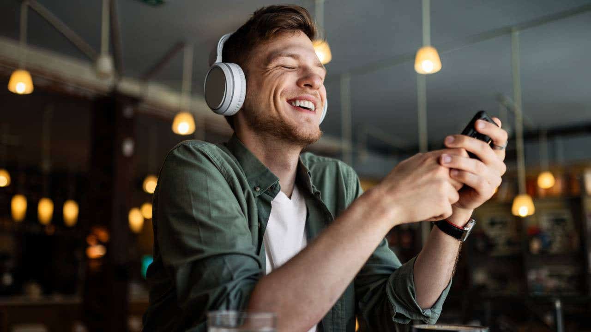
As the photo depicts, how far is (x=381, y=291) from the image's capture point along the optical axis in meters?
1.23

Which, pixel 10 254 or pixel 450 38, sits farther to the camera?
pixel 10 254

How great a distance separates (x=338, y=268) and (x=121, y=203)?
20.8 ft

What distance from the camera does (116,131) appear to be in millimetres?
6613

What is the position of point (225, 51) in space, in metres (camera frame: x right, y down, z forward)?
(-0.19, -0.31, 1.43)

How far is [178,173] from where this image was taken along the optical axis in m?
0.98

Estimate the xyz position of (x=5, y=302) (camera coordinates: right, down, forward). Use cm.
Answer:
(-442, 209, 819)

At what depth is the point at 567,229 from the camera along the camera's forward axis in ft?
29.7

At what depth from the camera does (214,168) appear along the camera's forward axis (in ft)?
3.34

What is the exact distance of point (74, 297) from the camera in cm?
968

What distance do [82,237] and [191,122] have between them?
8.56 ft

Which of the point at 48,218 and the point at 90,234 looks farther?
the point at 48,218

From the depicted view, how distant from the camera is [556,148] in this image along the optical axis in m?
9.45

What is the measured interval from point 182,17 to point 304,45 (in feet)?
13.3

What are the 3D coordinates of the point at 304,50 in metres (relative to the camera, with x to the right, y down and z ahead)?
(0.02, -0.28, 1.27)

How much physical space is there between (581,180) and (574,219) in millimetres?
662

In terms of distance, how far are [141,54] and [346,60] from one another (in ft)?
7.56

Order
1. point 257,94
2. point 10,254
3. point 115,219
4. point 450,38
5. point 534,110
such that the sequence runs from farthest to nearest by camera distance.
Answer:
point 10,254 → point 534,110 → point 115,219 → point 450,38 → point 257,94

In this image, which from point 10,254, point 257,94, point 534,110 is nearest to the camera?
point 257,94

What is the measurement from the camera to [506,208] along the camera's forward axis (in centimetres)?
978

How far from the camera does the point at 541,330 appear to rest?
5617mm

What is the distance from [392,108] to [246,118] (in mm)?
7083
